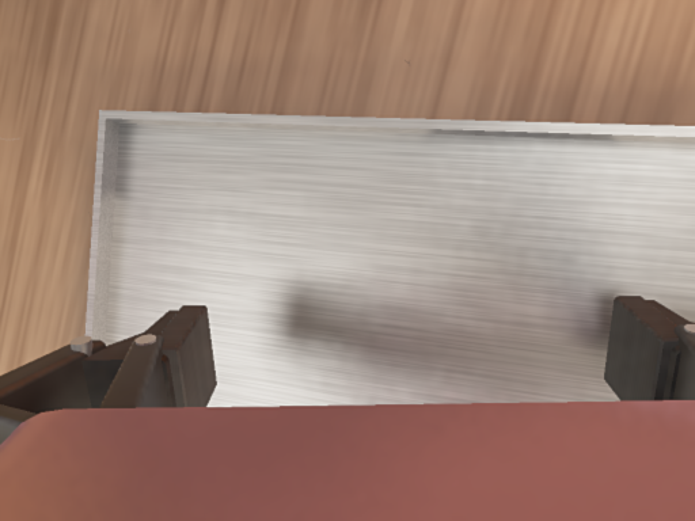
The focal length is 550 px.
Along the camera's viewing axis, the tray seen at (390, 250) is 6.8 in out.
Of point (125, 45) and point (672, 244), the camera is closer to point (672, 244).
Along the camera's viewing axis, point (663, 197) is 6.0 in out.
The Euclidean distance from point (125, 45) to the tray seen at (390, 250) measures 4.8 in.
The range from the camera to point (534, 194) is 6.3 in.
